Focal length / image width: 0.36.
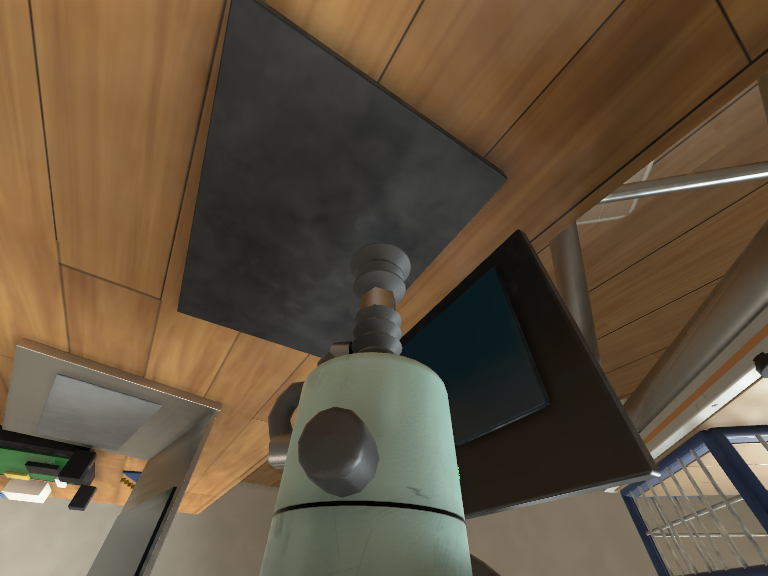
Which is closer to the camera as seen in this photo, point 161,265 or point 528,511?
point 161,265

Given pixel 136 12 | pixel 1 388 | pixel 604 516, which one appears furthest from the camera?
pixel 604 516

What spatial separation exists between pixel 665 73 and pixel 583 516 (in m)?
2.98

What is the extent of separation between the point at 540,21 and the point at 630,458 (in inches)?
12.26

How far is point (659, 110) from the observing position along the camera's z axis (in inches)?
11.27

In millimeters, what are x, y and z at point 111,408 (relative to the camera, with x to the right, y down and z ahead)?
(-644, 285, 713)

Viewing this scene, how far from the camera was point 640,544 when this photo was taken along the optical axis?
1922mm

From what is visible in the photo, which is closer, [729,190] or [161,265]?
[161,265]

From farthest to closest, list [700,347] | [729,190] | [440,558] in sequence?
[729,190], [700,347], [440,558]

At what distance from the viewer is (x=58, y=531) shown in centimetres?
307.6

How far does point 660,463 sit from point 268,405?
2.419 feet

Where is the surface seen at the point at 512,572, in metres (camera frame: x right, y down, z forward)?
(1.049, 2.324, 2.463)

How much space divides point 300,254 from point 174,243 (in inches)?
6.89

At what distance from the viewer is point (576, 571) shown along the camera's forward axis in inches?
83.84

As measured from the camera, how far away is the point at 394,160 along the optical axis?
303 mm

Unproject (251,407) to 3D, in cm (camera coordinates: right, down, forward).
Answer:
(-33.0, 29.8, 75.1)

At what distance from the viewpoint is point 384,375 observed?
67mm

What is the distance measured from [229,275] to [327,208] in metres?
0.18

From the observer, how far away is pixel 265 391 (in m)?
0.69

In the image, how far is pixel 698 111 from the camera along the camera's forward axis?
286mm

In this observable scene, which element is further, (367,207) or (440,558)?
(367,207)

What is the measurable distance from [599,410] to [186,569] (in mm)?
5082

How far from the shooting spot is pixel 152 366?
0.62 metres
